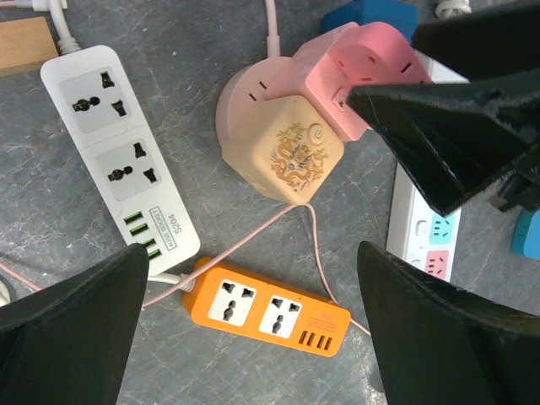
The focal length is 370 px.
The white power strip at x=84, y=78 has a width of 5 centimetres.
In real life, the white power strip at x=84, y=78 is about 16 centimetres long.
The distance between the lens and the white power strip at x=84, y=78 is 23 centimetres.
